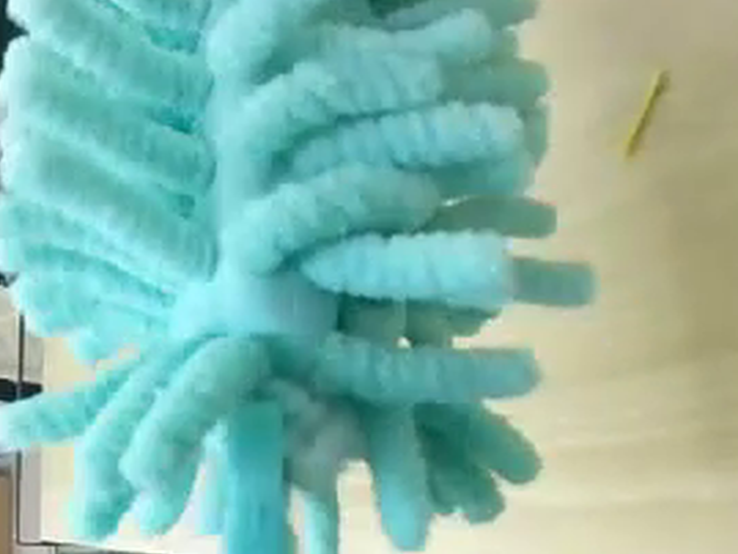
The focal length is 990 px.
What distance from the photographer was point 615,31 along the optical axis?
0.248 m

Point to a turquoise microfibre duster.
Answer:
(281, 124)

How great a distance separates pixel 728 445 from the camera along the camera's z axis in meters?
0.206

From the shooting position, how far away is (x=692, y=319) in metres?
0.218

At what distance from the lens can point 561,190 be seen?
261mm

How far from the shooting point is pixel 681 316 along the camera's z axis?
0.222 m

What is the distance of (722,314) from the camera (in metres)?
0.211

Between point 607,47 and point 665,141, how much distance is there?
0.034 meters

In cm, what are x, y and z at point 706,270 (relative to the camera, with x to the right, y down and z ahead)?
(7.6, -0.3, 21.7)

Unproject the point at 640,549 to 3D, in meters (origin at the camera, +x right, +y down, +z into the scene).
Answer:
(0.065, 0.062, 0.222)

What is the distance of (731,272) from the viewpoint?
0.210 metres

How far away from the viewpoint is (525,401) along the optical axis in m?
0.265
